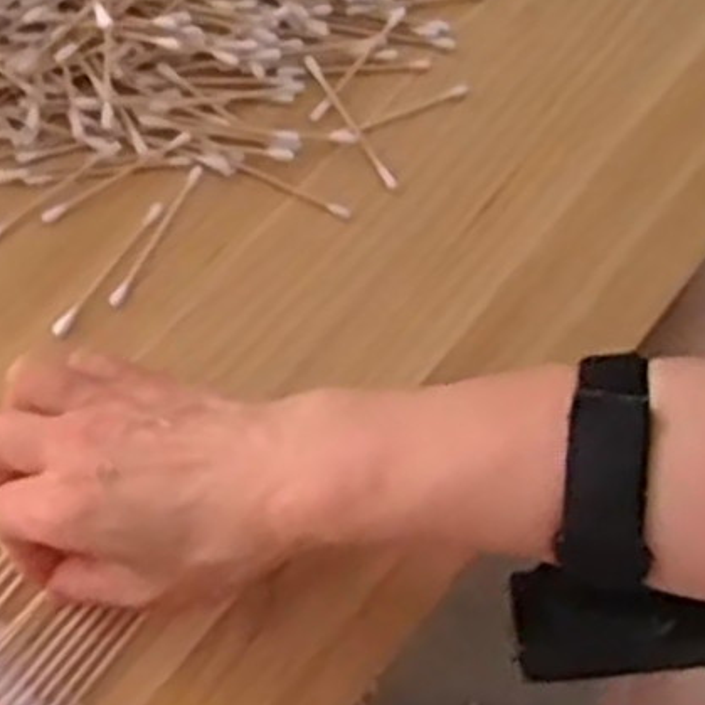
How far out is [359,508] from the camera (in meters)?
0.388

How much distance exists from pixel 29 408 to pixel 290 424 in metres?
0.093

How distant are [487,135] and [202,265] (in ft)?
0.435

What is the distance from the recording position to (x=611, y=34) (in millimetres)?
543

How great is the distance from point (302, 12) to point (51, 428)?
0.212 meters

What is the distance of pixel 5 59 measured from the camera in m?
0.481

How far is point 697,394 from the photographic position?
0.370 metres

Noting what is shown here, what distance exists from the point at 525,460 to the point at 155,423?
0.121 meters

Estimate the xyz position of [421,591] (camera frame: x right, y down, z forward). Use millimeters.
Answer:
(24, 85, 475)

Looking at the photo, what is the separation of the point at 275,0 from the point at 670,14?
17.0 centimetres

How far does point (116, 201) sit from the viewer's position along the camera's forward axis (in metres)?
0.499

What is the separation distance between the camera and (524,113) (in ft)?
1.761

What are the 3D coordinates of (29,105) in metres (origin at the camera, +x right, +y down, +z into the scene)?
(-0.130, -0.099, 0.493)

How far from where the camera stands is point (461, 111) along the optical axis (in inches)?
20.95

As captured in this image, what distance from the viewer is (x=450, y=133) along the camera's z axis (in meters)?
0.530

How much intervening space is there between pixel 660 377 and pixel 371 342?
0.156 meters

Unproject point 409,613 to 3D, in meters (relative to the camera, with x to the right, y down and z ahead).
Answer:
(0.020, 0.093, 0.475)

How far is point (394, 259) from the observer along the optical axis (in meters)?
0.519
